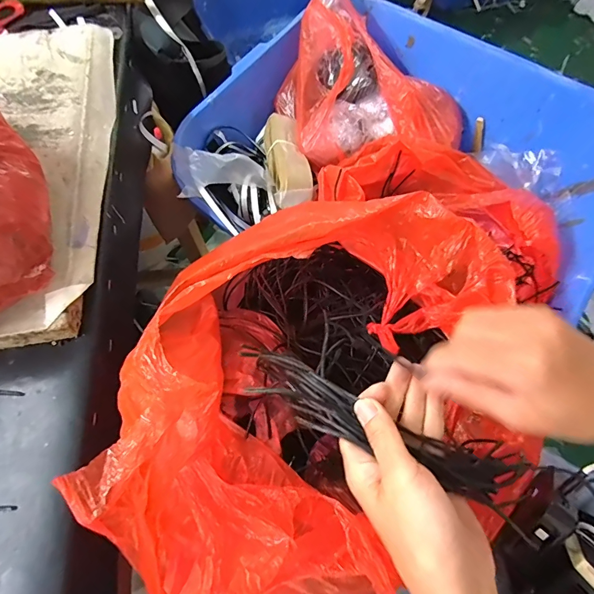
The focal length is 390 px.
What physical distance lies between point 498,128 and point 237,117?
0.45 metres

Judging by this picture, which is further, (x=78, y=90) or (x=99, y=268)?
(x=78, y=90)

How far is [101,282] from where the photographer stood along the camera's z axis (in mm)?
355

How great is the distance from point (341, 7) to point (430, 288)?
1.730ft

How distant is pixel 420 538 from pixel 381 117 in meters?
0.63

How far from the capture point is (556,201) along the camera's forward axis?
0.64 meters

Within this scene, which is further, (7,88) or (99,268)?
(7,88)

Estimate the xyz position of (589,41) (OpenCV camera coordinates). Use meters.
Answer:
(1.179, -1.032, 1.565)

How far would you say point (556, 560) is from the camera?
304 mm

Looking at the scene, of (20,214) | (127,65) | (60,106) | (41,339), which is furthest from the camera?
(127,65)

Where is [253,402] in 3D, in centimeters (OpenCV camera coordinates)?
(-3.9, 9.5, 34.7)

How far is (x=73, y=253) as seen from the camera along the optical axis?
340mm

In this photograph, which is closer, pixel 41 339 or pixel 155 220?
pixel 41 339

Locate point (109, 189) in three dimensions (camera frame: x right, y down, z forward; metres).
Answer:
(-0.192, -0.109, 0.395)

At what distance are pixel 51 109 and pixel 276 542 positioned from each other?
0.46 m

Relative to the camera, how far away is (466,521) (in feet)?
0.74

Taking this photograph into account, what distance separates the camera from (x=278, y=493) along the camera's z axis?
0.932ft

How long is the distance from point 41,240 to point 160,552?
24.8cm

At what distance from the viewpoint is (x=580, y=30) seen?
164.0 cm

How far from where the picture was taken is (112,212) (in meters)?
0.40

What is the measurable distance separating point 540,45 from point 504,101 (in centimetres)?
138.9

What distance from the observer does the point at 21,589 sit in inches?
9.93

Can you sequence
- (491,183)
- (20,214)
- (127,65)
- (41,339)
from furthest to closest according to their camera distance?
1. (491,183)
2. (127,65)
3. (41,339)
4. (20,214)
